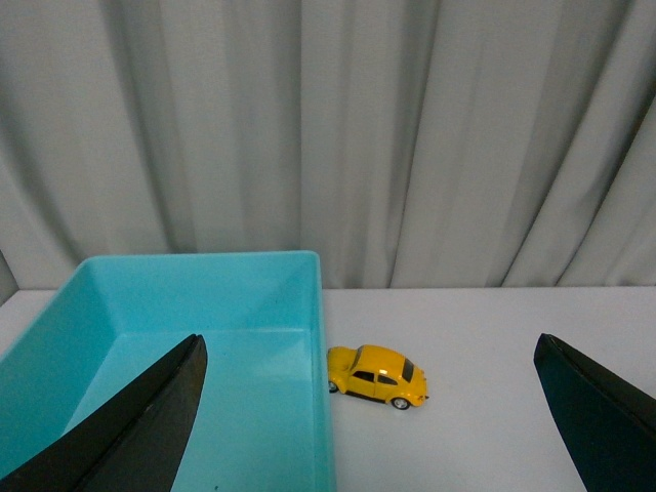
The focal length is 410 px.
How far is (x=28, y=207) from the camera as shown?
1.478 ft

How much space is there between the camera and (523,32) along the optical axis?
14.29 inches

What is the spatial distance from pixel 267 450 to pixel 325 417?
12.8 cm

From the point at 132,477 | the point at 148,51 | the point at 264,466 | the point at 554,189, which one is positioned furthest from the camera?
the point at 554,189

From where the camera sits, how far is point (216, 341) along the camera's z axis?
17.84 inches

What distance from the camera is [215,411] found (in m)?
0.380

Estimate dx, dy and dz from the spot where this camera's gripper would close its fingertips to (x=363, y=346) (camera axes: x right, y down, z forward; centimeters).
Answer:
(2.6, 7.2, 30.2)

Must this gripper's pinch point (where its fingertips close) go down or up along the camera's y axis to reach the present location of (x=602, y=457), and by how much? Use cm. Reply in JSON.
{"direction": "down", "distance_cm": 1.9}

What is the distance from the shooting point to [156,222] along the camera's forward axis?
1.520 feet

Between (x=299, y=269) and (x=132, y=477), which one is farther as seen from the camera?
(x=299, y=269)

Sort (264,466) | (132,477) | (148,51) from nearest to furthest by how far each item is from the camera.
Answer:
(132,477)
(264,466)
(148,51)

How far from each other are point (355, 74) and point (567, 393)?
35.4 cm

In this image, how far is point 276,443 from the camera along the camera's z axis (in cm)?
35.3

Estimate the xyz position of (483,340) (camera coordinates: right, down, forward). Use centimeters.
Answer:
(18.0, 10.2, 47.0)

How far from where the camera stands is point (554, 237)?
0.504 meters

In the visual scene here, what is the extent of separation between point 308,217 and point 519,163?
0.775ft

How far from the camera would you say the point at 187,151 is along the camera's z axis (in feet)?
1.384

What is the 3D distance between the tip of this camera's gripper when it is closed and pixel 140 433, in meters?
0.053

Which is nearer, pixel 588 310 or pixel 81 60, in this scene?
pixel 81 60

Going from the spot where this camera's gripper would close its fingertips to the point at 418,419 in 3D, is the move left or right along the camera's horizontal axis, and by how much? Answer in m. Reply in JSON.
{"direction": "right", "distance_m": 0.076}

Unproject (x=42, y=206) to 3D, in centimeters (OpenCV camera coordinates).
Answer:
(-32.2, -5.1, 45.8)

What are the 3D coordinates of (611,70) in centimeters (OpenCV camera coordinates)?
(27.1, -17.4, 38.7)

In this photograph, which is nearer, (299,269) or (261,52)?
(261,52)

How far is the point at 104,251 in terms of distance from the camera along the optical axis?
19.50 inches

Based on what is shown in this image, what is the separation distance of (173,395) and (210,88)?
1.200 ft

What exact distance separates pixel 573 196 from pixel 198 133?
0.423 m

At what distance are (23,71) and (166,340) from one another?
0.983ft
